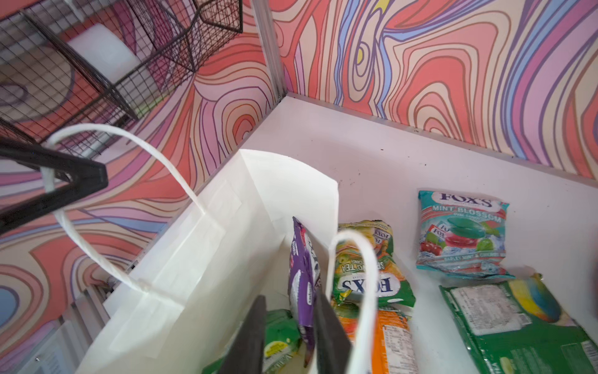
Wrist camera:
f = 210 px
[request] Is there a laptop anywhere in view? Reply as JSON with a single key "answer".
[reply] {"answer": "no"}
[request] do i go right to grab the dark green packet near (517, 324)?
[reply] Yes.
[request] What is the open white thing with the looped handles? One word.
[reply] bag
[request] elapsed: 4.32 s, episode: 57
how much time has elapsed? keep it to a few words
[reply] 4.32 s
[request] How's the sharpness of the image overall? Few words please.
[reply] Slightly soft and hazy
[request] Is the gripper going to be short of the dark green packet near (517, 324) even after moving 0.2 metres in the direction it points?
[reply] No.
